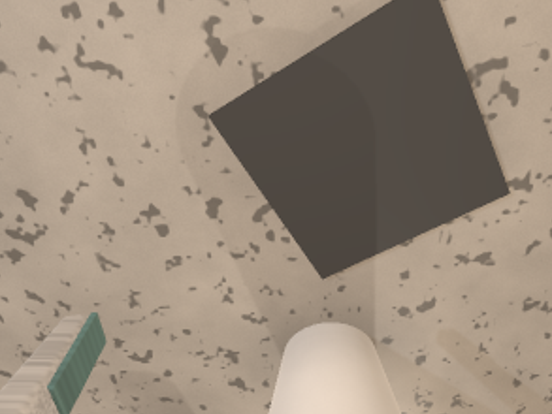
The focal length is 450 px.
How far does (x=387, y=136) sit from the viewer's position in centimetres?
18.7

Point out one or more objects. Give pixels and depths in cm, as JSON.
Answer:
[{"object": "tile", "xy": [368, 136], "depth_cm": 18.7}, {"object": "cup", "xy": [328, 407], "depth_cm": 18.2}]

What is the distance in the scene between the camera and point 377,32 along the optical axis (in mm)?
169

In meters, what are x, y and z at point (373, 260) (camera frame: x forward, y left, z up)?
(0.220, -0.050, -0.027)

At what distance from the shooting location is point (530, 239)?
21.0 cm

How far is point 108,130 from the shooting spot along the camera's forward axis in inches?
7.75

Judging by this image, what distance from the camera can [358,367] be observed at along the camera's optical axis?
0.682 ft

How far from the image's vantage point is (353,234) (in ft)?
0.689

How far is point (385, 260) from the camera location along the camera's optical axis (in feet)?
0.722

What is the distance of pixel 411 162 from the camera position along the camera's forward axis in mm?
192
